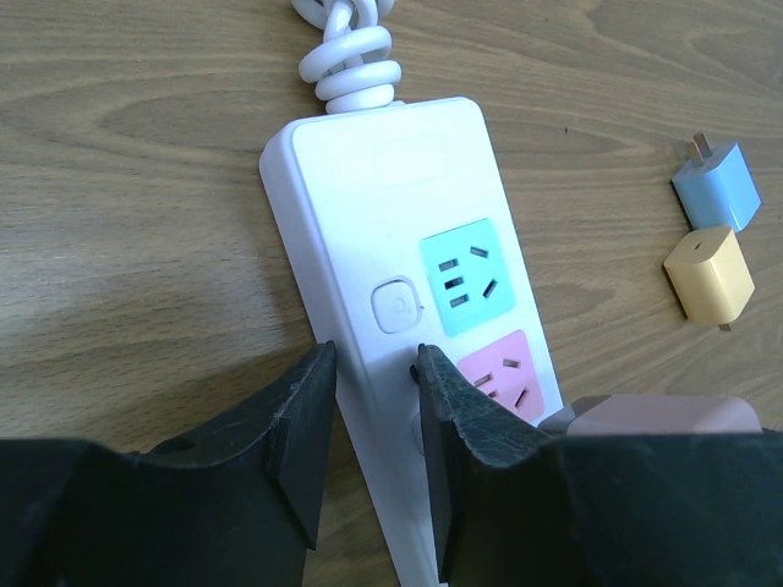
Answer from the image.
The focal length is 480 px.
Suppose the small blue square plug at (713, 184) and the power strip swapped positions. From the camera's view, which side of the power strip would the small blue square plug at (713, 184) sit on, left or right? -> left
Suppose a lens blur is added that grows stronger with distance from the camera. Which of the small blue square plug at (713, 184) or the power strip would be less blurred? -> the power strip
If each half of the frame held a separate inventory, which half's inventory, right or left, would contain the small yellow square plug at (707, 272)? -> right
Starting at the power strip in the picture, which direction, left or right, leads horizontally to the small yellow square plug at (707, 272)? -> right
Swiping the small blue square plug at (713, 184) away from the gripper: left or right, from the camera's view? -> right
